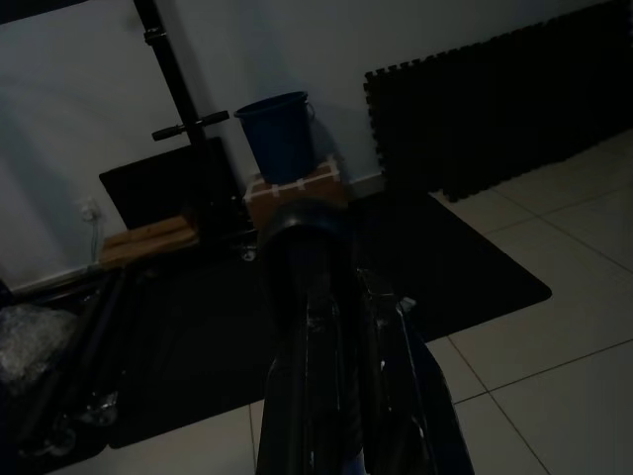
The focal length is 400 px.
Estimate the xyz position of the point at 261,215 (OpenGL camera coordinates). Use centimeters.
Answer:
(-20.8, 7.4, -142.9)

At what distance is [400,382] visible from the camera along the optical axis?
6.8 centimetres

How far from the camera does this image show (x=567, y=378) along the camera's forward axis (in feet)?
2.85

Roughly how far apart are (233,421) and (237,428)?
26 mm

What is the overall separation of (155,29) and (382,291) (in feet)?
4.71

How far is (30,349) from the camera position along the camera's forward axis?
4.201ft

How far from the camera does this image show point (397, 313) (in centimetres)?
8.4

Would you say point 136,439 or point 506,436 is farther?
point 136,439

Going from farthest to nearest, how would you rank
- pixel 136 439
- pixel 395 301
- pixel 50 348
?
pixel 50 348, pixel 136 439, pixel 395 301

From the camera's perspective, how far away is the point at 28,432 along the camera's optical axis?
0.97m

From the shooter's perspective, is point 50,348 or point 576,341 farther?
point 50,348

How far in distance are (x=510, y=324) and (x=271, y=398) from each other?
3.520ft

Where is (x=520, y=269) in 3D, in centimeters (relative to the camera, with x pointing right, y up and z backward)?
(58.0, -9.7, -116.6)

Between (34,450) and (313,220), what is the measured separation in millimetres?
1248

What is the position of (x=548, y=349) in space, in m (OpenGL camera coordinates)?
(0.527, -0.263, -0.930)

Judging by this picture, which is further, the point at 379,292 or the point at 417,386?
the point at 379,292

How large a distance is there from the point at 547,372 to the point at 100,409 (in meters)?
1.10

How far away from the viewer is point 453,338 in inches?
39.88

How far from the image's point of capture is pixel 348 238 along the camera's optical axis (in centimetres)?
9.8

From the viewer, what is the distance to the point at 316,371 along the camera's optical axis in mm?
70

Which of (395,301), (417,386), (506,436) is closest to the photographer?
(417,386)

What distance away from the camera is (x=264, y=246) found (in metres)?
0.09

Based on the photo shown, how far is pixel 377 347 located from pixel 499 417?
91.4 cm
